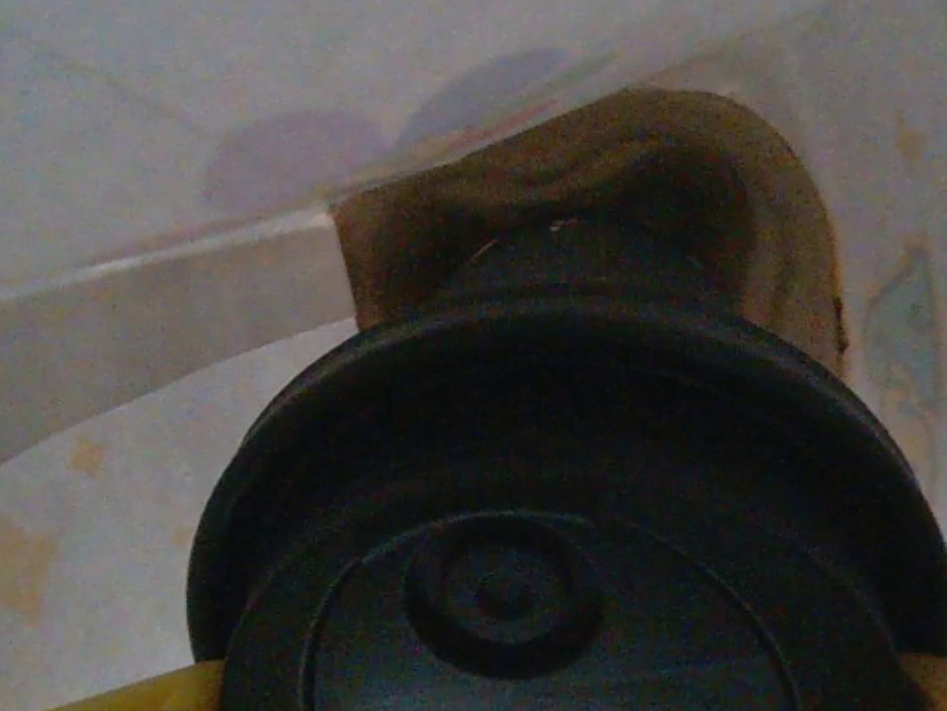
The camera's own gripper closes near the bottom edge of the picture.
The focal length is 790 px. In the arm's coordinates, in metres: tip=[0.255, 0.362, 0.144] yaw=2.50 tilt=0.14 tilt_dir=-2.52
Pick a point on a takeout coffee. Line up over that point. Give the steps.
Takeout coffee: at (576, 505)
Going straight down, the gripper lands at: (557, 704)
Gap right in the image ≈ 0.001 m
Gap up in the image ≈ 0.033 m
Image right, in the arm's axes = (cos(yaw), sin(yaw)) = (cos(2.50), sin(2.50)) = (-0.801, 0.598)
Image up, in the arm's axes = (-sin(yaw), cos(yaw)) = (-0.598, -0.801)
Move = gap right * image right + gap up * image up = 0.001 * (-0.801, 0.598) + 0.033 * (-0.598, -0.801) = (-0.021, -0.026) m
New position = tip + move = (0.255, 0.362) + (-0.021, -0.026) = (0.234, 0.336) m
Distance to move = sqrt((-0.021)^2 + (-0.026)^2) = 0.033 m
Already lined up (within 0.02 m)? 0.033 >= 0.02, so no
